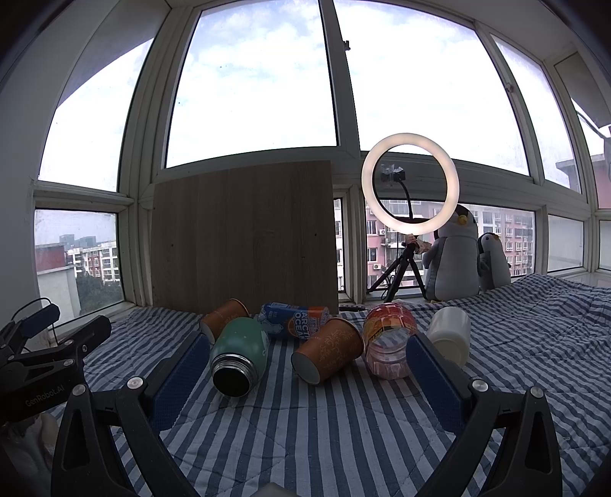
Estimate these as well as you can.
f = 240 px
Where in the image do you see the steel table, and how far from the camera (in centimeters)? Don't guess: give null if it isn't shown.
null

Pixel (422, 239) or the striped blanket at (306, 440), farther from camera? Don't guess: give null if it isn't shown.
pixel (422, 239)

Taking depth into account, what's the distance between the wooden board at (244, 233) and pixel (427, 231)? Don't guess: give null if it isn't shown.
46.8 cm

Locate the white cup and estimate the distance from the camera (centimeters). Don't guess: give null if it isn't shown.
(451, 337), 25.3 cm

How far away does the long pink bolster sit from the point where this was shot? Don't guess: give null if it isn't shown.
null

